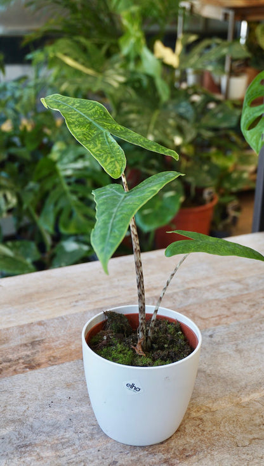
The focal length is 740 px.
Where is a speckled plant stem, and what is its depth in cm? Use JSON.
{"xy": [138, 274], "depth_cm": 86.5}
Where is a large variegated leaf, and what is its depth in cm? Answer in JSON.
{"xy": [99, 132], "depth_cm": 84.4}
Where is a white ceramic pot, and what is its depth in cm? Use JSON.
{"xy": [140, 388], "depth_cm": 85.0}
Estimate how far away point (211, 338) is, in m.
1.140
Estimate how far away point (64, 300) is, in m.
1.240
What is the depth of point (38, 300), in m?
1.240
